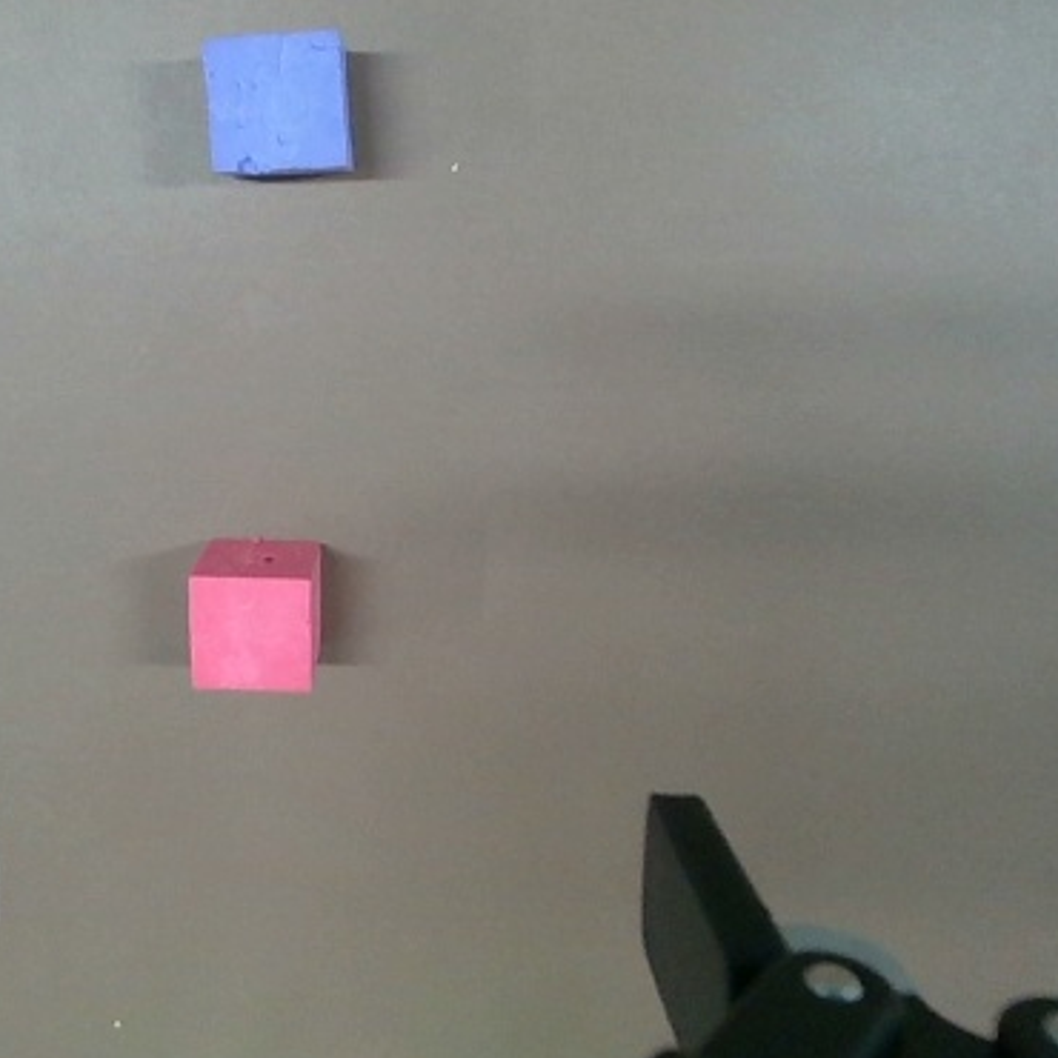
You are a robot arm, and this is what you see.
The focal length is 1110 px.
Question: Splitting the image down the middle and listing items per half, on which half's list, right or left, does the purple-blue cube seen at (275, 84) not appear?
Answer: right

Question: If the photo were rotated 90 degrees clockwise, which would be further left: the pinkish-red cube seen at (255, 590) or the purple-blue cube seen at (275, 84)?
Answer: the pinkish-red cube

